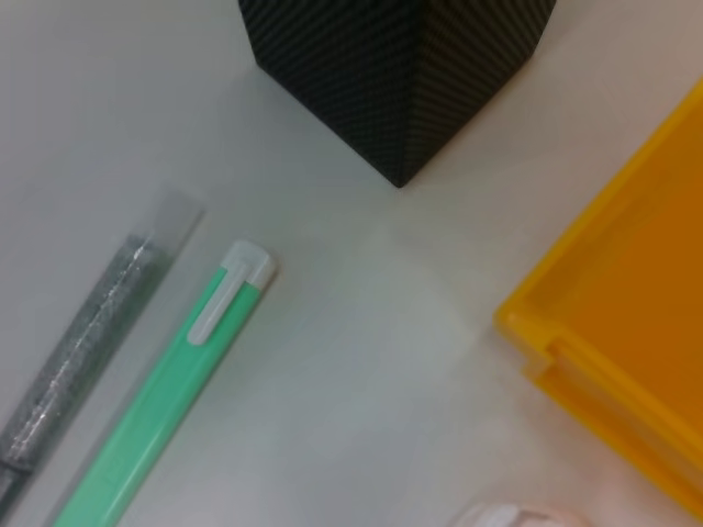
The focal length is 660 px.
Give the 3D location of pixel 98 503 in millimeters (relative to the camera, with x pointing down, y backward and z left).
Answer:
(71, -200, 78)

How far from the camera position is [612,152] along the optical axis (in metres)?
0.229

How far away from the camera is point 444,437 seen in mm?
206

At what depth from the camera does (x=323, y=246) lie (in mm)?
221

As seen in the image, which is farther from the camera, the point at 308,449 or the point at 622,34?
the point at 622,34

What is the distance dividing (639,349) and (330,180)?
0.372ft

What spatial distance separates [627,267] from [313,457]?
117mm

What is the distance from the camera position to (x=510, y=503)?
0.201m

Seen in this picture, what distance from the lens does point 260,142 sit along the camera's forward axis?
230mm

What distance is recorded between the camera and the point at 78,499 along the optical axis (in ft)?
0.658

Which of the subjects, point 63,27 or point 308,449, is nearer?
point 308,449

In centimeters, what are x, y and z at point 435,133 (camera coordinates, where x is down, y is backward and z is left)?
(-4.2, -21.0, -2.4)

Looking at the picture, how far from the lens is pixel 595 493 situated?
20.2 cm

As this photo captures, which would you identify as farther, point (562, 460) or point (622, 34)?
point (622, 34)

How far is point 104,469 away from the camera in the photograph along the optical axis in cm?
20.3

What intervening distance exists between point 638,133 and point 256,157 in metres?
0.131

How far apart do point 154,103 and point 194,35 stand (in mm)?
29

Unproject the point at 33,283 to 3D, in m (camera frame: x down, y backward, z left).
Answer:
(0.006, -0.219, 0.106)

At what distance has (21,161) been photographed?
22.9 centimetres

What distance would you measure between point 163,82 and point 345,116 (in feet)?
0.234

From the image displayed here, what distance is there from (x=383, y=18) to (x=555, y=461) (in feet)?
0.455
